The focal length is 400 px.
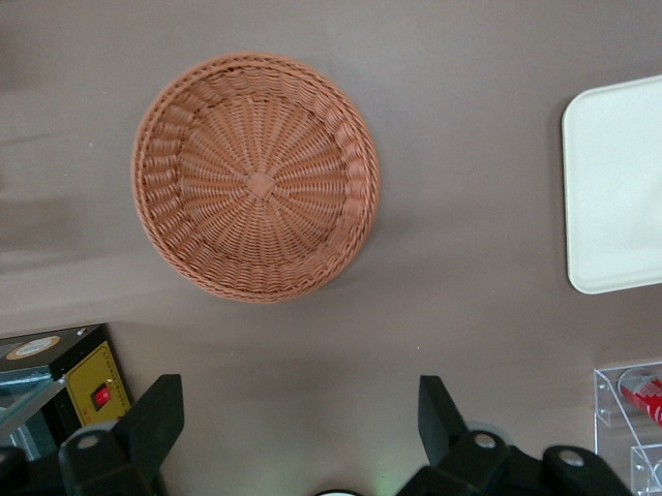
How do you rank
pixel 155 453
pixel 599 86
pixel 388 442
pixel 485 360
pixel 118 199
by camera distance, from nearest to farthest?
pixel 155 453 → pixel 599 86 → pixel 118 199 → pixel 485 360 → pixel 388 442

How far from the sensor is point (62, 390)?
48.2cm

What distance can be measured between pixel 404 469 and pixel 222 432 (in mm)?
298

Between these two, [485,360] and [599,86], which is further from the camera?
[485,360]

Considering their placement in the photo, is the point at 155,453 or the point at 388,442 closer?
the point at 155,453

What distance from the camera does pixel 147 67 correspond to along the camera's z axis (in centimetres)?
49.4

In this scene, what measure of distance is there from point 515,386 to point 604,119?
0.387 meters

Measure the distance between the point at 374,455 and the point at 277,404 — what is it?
178 mm

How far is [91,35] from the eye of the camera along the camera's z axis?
486 millimetres

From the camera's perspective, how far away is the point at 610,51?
0.474m

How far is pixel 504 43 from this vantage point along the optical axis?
0.475 m

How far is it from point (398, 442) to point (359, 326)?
212mm

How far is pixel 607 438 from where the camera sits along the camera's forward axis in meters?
0.615

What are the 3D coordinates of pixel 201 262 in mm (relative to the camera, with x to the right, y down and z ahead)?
(-173, 13, 522)

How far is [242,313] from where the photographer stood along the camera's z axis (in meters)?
0.579

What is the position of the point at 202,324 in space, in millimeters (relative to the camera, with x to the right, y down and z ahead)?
(-193, 105, 586)

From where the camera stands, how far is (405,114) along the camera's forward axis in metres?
0.500

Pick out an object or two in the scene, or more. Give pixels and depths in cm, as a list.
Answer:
- tray (621, 185): 51.3 cm
- red switch (101, 397): 54.7 cm
- basket (256, 176): 51.6 cm
